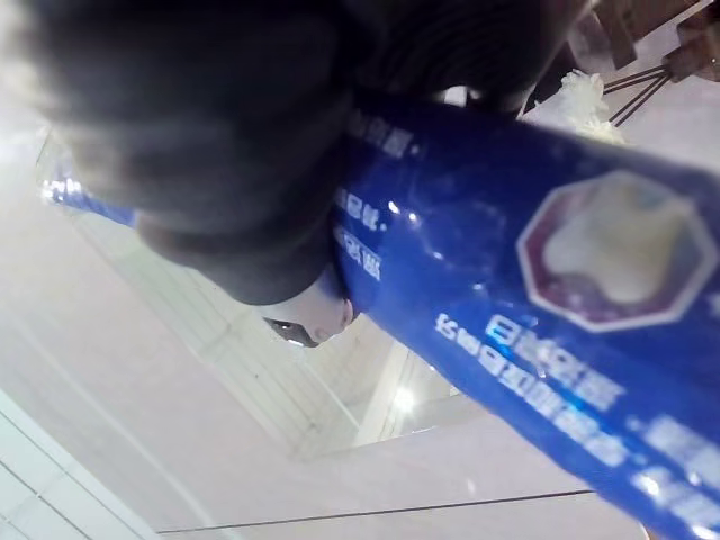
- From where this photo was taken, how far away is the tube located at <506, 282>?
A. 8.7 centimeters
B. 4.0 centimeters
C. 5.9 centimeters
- C.
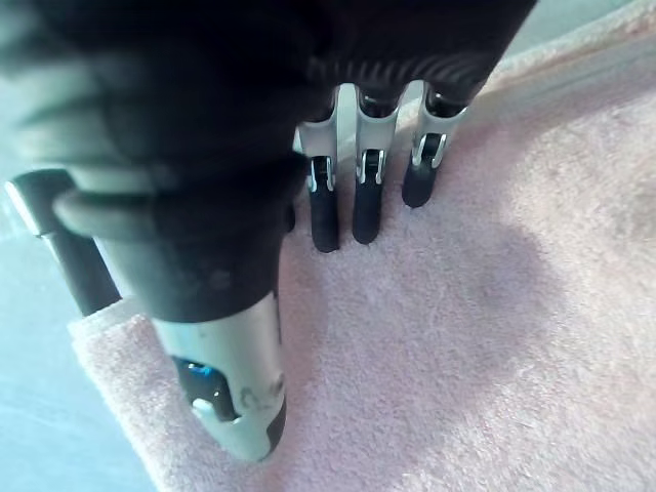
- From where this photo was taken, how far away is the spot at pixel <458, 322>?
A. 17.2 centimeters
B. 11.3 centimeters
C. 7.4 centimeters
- A.
